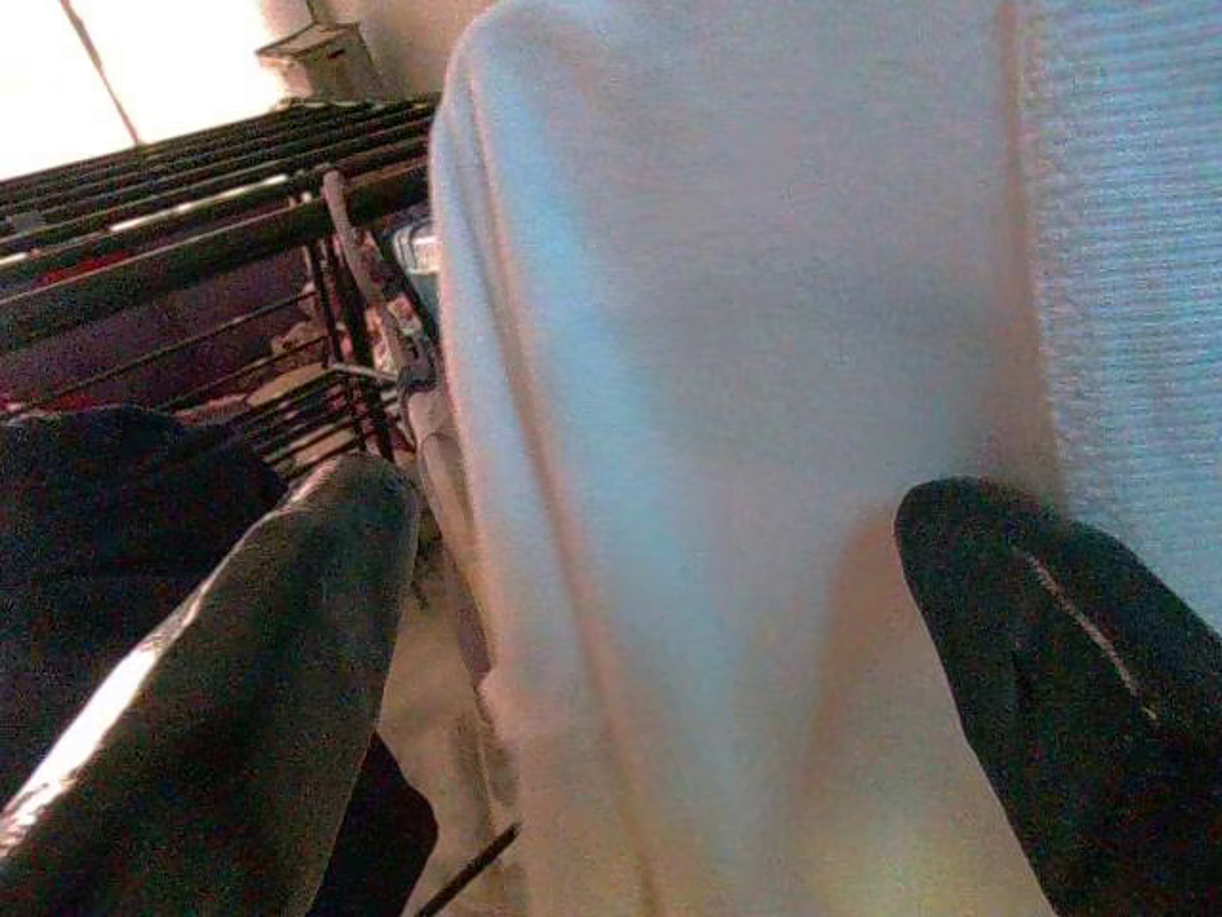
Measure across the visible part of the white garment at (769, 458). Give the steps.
Actual span ≈ 9.2 cm
Edges: (464, 458), (1051, 458)
Span in pixels = 1051 − 464 = 587 px
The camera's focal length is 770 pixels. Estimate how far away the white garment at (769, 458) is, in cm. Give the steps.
Depth = focal length × actual span / span in pixels = 770 × 9.2 / 587 = 12.1 cm
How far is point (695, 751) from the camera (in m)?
0.144
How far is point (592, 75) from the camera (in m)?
0.103
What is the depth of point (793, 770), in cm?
13.8
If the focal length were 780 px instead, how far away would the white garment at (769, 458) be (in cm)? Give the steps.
Depth = focal length × actual span / span in pixels = 780 × 9.2 / 587 = 12.2 cm
